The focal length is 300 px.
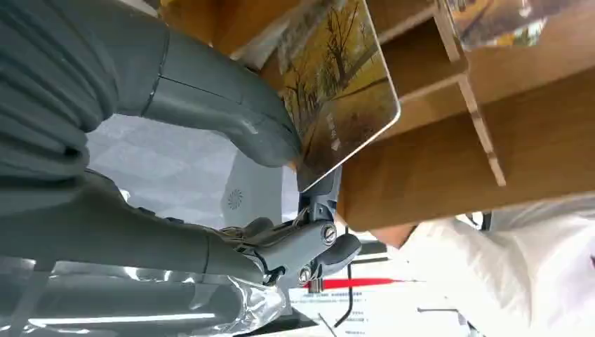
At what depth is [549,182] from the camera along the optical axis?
15.5 centimetres

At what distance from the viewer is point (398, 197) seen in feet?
0.67

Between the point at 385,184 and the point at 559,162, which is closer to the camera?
the point at 559,162

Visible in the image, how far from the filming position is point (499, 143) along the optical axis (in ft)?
0.58

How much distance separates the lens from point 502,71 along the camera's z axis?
0.553 ft

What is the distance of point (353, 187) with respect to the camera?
23.1 cm

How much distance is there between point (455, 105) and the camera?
0.621 ft

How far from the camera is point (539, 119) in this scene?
0.17 m

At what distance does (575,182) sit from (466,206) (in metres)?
0.05

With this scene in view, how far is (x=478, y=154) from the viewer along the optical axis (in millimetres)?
182

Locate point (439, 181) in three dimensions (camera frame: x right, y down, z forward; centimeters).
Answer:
(8.9, 0.7, 19.1)

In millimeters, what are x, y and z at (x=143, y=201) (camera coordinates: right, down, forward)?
(-1549, 312, 3027)

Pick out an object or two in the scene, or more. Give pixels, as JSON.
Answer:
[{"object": "card", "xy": [340, 84]}]

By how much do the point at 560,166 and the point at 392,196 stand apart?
0.09 metres

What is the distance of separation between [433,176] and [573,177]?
0.07 meters
